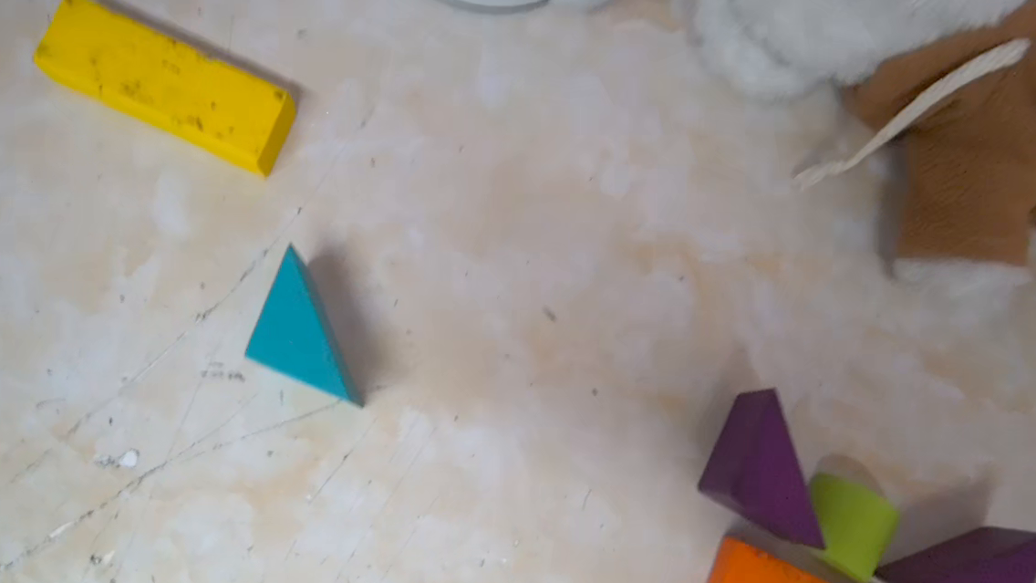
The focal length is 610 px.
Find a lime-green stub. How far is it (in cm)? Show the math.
Location: (854, 527)
Opposite edges: (825, 561), (863, 484)
Apparent span = √((863 − 825)² + (561 − 484)²) = 86 px
Physical span ≈ 3.3 cm
Depth = focal length × physical span ÷ apparent span = 610 × 3.3 ÷ 86 = 23.4 cm
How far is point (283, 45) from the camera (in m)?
0.26
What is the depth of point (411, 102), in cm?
26.2
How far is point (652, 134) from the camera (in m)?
0.27
